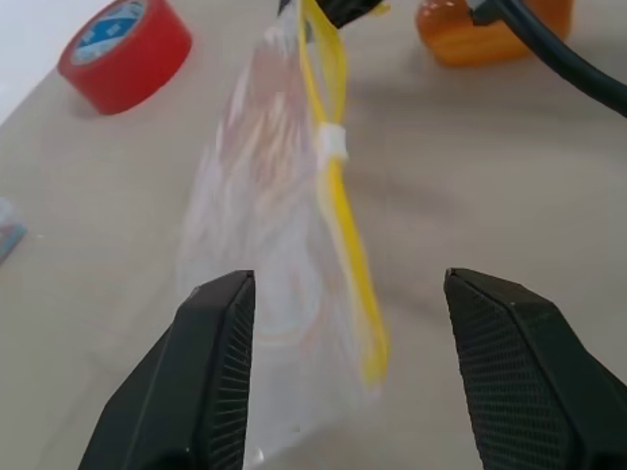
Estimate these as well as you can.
Is pixel column 547, row 33 out past 300 millimeters from the camera? True or false? False.
Is pixel column 507, row 459 out past 200 millimeters from the camera? True or false? False.
Is pixel column 222, row 293 out past 36 millimeters from the camera? True or false? True.
Is pixel column 441, row 66 out past 200 millimeters from the camera? True or false? True.
Is pixel column 180, row 346 out past 200 millimeters from the camera? True or false? False.
Is pixel column 424, row 14 out past 600 millimeters from the camera? True or false? False.
